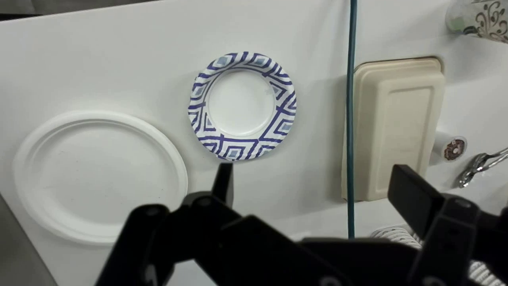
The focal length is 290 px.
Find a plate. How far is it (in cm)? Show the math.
Position in the image: (242, 105)
Edges: (193, 129), (291, 81)
Size in the image = sqrt((291 - 193)^2 + (129 - 81)^2) = 109 px
Real size: about 14.9 cm
Depth = focal length * real size / size in the image = 290 * 14.9 / 109 = 39.6 cm
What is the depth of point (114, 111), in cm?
39.7
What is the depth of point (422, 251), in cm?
7.9
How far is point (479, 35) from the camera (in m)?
0.406
